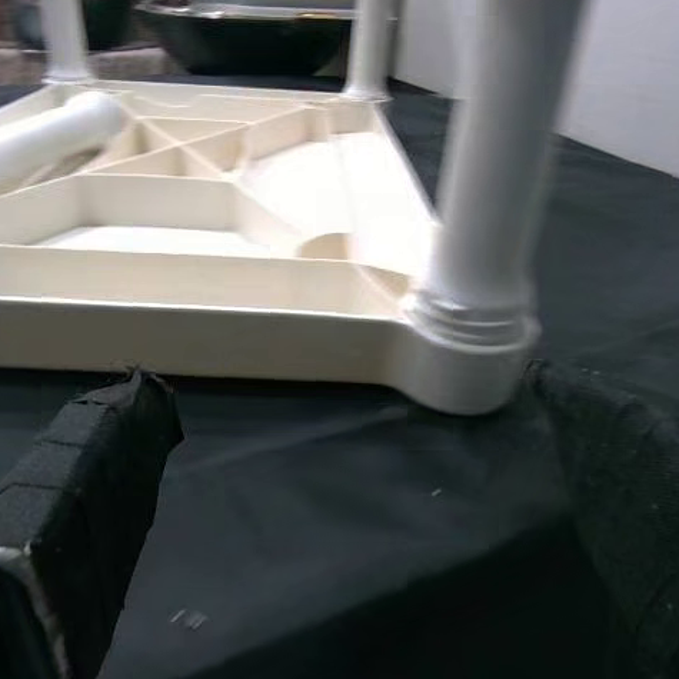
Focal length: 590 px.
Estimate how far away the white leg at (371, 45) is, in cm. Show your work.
True size ≈ 3.8 cm
Edges: (352, 44), (390, 47)
Size in pixels = √((390 − 352)² + (47 − 44)²) = 38 px
Distance from the camera = focal length × true size / size in pixels = 590 × 3.8 / 38 = 59.0 cm
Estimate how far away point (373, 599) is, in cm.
16.6
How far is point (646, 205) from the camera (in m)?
0.473
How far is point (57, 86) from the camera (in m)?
0.554
